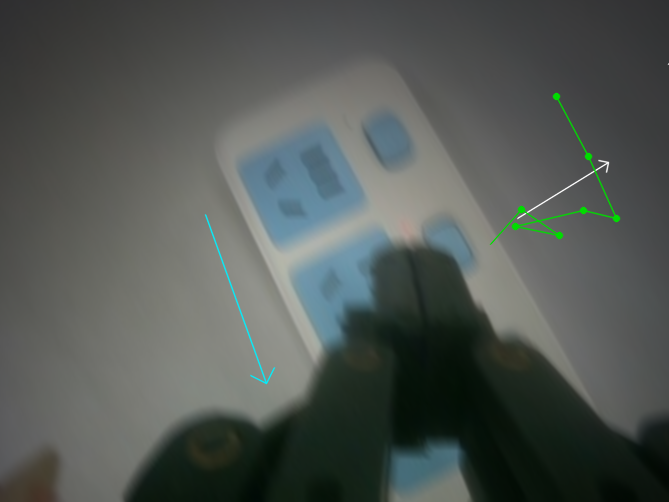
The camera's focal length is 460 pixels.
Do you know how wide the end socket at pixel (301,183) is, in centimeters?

3.4 centimeters

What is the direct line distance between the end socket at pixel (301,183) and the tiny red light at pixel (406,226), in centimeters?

3.8 centimeters

